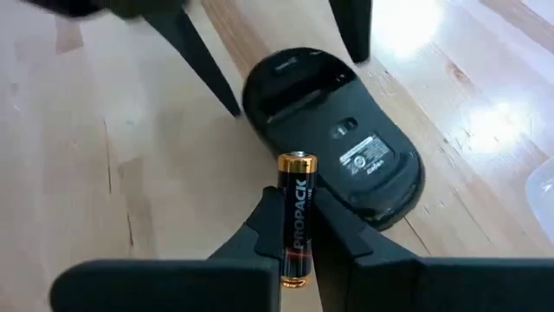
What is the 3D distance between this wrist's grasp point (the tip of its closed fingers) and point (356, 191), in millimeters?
25

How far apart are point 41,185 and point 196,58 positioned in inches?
4.58

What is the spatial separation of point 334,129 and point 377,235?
0.068m

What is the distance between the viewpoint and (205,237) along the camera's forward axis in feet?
0.463

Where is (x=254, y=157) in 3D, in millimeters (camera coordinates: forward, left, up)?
(162, 13, -1)

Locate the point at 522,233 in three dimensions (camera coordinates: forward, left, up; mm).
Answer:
(141, -125, -39)

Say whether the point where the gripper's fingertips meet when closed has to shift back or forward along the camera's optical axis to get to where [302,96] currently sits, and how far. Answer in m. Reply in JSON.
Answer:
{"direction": "forward", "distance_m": 0.027}

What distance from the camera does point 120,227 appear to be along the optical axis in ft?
0.472

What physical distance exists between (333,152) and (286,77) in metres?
0.045

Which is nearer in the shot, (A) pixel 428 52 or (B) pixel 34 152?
(B) pixel 34 152

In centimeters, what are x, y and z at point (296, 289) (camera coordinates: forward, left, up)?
(13.0, -0.9, -6.2)

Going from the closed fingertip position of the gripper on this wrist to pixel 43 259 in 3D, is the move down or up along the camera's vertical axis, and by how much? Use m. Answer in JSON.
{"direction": "down", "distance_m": 0.032}

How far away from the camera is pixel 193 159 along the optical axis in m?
0.161

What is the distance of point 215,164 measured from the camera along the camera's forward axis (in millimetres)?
160

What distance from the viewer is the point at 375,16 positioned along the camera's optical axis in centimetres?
21.5

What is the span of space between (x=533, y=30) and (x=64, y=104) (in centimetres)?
33.4

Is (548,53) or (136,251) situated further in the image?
(548,53)

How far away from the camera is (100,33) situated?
20.8 centimetres

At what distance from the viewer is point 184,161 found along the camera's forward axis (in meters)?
0.161

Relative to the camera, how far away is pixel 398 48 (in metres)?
0.200

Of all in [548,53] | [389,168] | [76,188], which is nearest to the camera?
[389,168]

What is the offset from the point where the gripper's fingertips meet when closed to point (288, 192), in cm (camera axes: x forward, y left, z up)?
(-1.5, 0.6, 0.6)

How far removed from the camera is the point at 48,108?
0.178m

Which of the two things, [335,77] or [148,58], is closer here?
[335,77]

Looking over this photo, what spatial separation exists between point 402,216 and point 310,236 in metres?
0.052

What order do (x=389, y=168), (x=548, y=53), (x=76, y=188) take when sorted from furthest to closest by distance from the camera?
(x=548, y=53), (x=76, y=188), (x=389, y=168)

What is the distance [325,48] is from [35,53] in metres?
0.208
